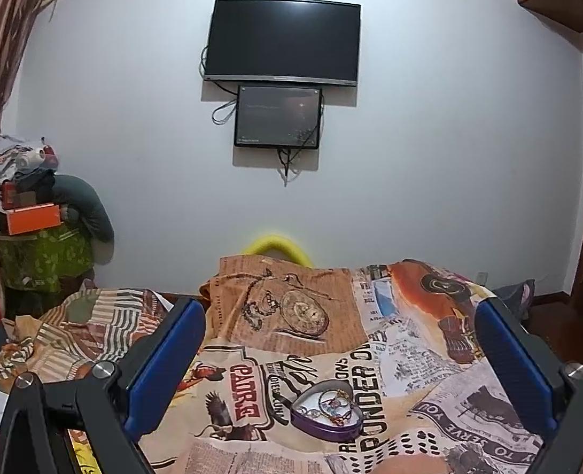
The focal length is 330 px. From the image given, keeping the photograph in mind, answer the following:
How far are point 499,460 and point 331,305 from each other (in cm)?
62.6

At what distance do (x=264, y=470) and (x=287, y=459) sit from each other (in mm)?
37

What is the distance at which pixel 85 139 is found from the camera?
4.945ft

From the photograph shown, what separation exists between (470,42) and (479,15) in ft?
0.705

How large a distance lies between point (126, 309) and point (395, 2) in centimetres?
187.4

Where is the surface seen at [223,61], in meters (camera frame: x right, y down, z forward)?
(-0.346, -0.813, 1.370)

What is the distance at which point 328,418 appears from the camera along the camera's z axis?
1.344ft

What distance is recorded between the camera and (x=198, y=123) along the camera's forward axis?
4.962 feet

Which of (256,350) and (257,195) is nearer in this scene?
(256,350)

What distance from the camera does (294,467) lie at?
33.5cm

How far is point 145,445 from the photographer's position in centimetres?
38.1

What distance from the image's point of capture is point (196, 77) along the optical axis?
1455mm

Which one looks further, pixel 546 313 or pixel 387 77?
pixel 546 313

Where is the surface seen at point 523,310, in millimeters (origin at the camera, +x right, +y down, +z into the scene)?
(1257, 441, 1451)

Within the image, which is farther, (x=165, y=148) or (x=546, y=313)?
(x=546, y=313)

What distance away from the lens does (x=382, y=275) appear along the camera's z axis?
40.04 inches

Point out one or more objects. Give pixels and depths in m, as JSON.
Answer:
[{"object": "heart tin", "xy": [322, 409], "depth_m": 0.427}, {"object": "quilt", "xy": [393, 467], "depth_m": 0.292}]

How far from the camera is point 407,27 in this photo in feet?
4.545
